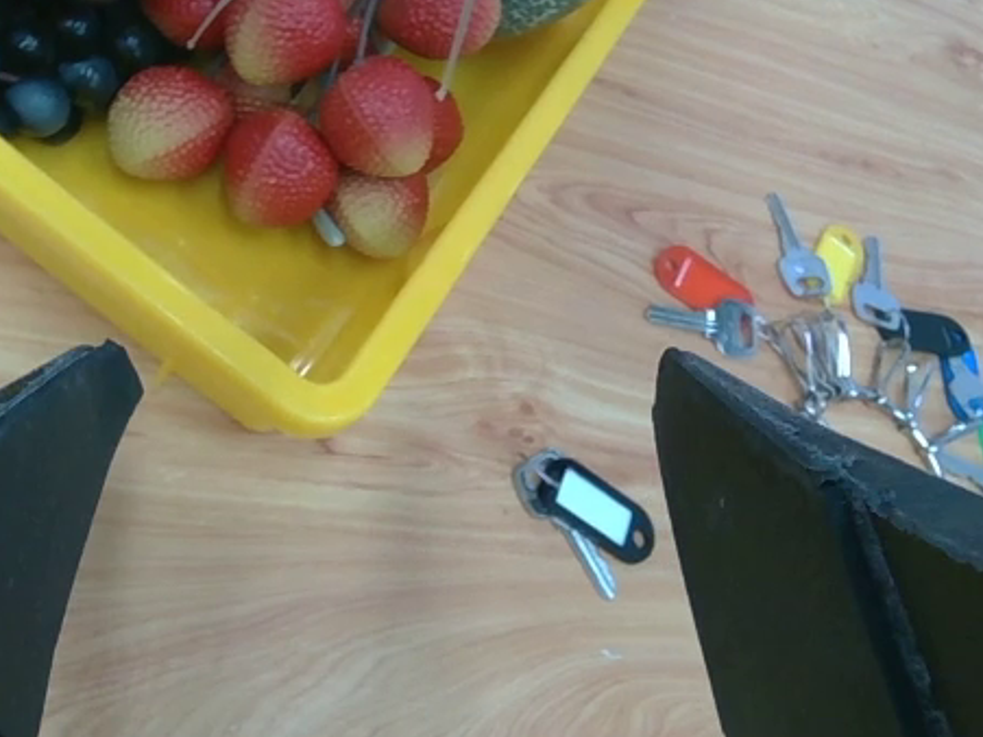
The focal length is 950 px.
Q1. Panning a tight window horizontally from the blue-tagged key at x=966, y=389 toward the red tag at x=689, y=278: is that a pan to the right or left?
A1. left

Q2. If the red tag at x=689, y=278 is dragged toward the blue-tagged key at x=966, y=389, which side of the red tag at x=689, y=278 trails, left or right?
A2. left

